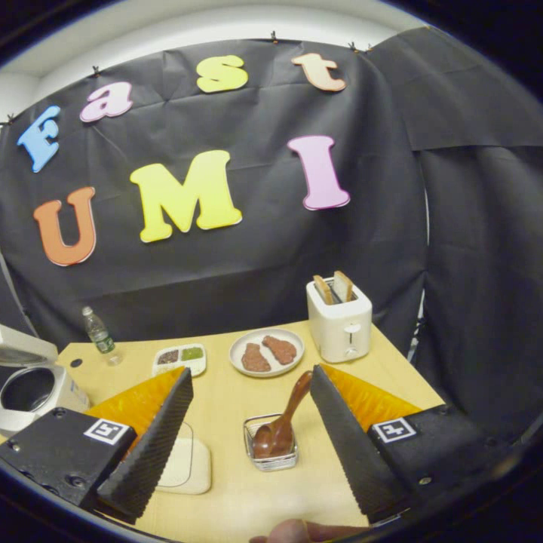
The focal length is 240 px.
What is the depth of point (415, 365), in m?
0.971
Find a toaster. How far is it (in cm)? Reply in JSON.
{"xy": [339, 321], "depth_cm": 49.4}
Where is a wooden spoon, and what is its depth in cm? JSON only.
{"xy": [275, 434], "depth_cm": 28.1}
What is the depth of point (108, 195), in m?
0.724
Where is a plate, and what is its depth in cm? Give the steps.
Location: (256, 336)
Endpoints: (230, 356), (303, 349)
Size in pixels = sqrt((303 - 230)^2 + (356 - 349)^2) = 73 px
Real size: about 19.7 cm
Depth = focal length * real size / size in pixels = 240 * 19.7 / 73 = 64.8 cm
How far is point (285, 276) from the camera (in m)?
0.844
